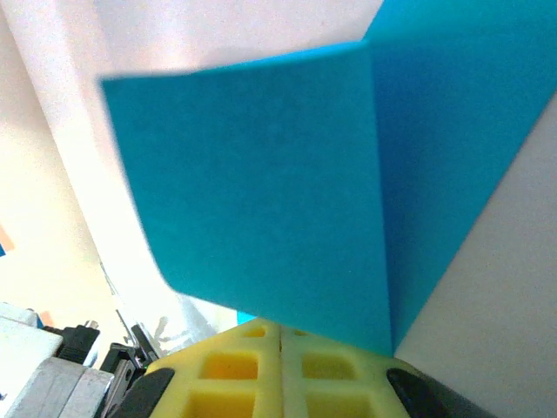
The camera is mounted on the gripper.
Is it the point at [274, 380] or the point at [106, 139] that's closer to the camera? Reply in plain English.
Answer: Measured from the camera, the closer of the point at [274, 380] and the point at [106, 139] is the point at [274, 380].
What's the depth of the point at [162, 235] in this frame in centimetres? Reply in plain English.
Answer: The point at [162, 235] has a depth from the camera of 6.9 cm.
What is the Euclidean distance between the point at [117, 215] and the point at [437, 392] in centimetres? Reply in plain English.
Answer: The vector from the point at [117, 215] to the point at [437, 392] has a length of 28.4 cm.
